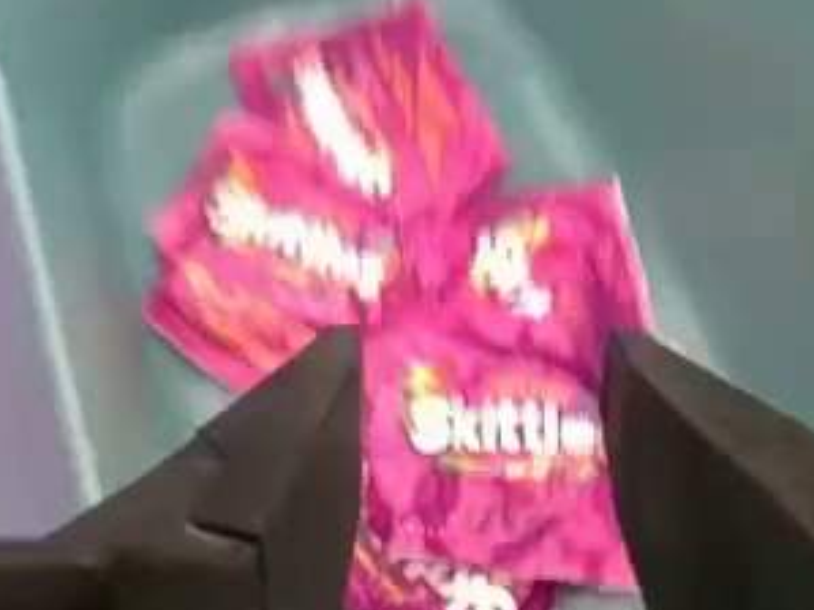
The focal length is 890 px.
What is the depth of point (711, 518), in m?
0.08
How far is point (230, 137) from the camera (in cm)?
27.9
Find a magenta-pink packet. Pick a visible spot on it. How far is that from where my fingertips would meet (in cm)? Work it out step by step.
Where the fingertips would meet: at (496, 358), depth ≈ 10.9 cm
Magenta-pink packet: at (363, 91), depth ≈ 29.3 cm
Ahead = object depth - fingertip depth = 29.3 - 10.9 = 18.4 cm
Right of the fingertips ≈ -2.6 cm
Down from the fingertips ≈ -5.7 cm
Distance = √(ahead² + right² + down²) = √(18.4² + (-2.6)² + (-5.7)²) = 19.4 cm
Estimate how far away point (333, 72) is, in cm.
29.7
